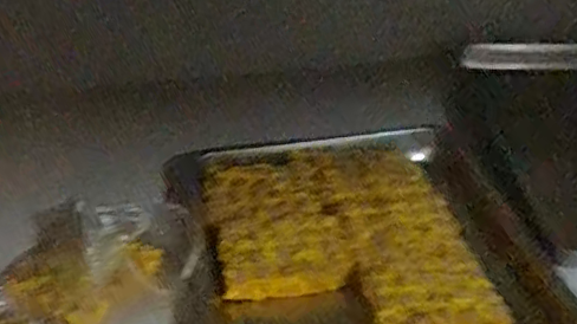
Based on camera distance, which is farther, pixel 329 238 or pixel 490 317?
pixel 329 238

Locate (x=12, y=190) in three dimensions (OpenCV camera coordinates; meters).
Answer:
(-0.290, 0.031, 0.697)

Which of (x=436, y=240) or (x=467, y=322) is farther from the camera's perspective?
(x=436, y=240)

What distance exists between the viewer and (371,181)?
875 mm

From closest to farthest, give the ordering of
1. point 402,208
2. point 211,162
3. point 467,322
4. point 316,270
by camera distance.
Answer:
point 467,322 → point 316,270 → point 402,208 → point 211,162

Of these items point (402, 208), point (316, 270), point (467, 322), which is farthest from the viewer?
point (402, 208)

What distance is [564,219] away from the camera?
78.3 centimetres

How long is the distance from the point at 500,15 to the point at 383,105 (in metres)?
0.245

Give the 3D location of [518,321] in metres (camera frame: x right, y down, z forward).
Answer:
(0.238, 0.164, 0.672)

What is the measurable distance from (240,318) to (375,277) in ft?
0.516

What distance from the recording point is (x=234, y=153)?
0.934 metres

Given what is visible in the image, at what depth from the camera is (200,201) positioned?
0.833 metres

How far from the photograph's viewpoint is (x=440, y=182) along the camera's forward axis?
34.36 inches

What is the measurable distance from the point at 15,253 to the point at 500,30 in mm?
825

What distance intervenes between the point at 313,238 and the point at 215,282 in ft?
0.420

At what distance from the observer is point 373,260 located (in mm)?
755

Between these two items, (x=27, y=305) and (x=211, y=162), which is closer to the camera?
(x=27, y=305)

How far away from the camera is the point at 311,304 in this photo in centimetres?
72.7

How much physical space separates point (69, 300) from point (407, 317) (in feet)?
1.180

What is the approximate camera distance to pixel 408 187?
869 millimetres

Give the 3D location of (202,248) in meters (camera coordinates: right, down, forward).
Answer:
(-0.096, 0.098, 0.738)

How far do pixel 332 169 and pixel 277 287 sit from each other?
0.207 metres

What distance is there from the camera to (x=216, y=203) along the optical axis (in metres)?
0.828
